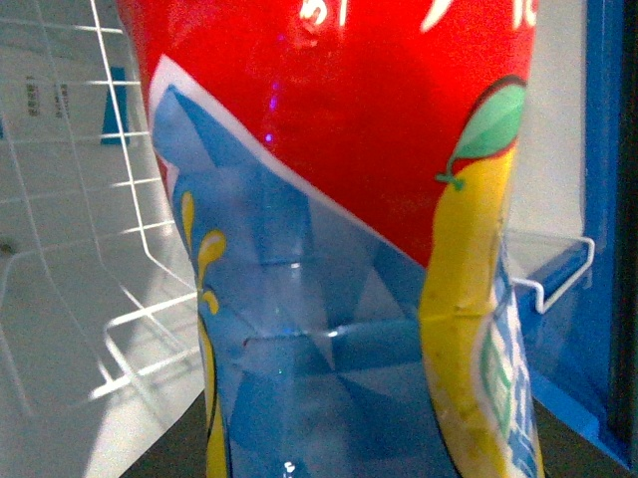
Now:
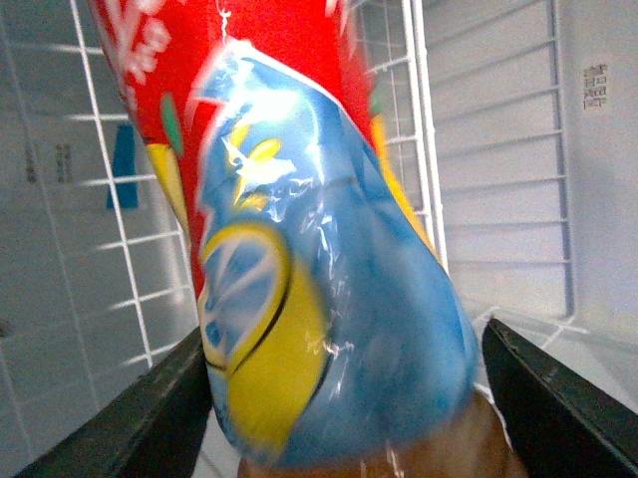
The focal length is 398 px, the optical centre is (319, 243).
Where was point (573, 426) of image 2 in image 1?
on the gripper
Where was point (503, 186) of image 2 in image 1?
hidden
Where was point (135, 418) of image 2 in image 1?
on the gripper
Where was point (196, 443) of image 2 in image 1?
on the gripper
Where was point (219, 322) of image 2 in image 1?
moved
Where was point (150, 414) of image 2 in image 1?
on the gripper
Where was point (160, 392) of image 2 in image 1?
on the gripper
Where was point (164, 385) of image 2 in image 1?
on the gripper
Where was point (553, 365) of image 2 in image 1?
on the gripper
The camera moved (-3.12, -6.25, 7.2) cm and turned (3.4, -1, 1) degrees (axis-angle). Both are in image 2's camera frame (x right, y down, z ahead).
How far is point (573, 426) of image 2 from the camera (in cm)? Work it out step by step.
Same point in image 1: it moves with the camera, so can't triangulate
Depth ≈ 7.0 cm
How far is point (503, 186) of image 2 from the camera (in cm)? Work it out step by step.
Same point in image 1: hidden, so can't triangulate
Depth ≈ 38.5 cm
